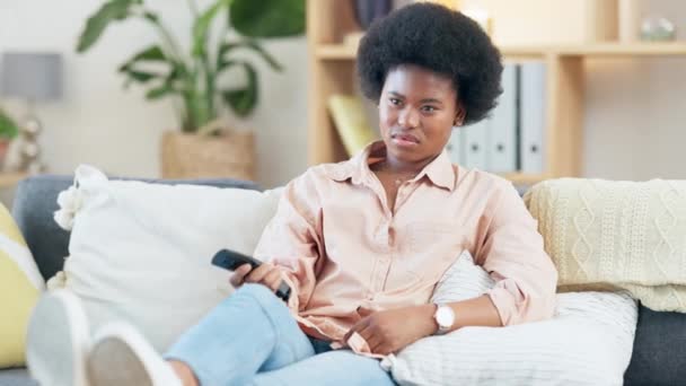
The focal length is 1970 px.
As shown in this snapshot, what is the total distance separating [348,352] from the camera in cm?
312

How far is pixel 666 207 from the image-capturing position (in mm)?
3481

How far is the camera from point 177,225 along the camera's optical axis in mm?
3753

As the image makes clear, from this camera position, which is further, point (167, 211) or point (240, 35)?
point (240, 35)

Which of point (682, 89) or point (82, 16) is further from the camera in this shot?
point (82, 16)

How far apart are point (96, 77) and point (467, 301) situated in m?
4.18

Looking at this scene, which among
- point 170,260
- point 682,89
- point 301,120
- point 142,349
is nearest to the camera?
point 142,349

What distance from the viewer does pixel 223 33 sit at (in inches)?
274

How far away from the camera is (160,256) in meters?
3.72

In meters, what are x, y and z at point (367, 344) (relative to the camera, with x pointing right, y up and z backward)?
(0.04, -0.24, -3.15)

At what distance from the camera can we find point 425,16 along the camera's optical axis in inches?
140

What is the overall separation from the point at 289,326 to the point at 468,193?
0.55 metres

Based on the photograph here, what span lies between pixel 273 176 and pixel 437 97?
3590 millimetres

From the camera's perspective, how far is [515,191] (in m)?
3.53

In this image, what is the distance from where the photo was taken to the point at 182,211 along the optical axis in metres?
3.79

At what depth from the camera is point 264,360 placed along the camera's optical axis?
3019 mm

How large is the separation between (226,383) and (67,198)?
1.05 meters

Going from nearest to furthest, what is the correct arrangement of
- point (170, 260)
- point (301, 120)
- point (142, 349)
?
point (142, 349) < point (170, 260) < point (301, 120)

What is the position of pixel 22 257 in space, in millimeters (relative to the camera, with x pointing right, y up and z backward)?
(-609, -123, -3745)

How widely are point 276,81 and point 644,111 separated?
1577 mm

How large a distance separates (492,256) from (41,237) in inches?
39.9

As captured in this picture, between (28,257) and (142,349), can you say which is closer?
(142,349)

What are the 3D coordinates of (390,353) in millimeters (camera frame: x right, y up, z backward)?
(76, -255, -3132)
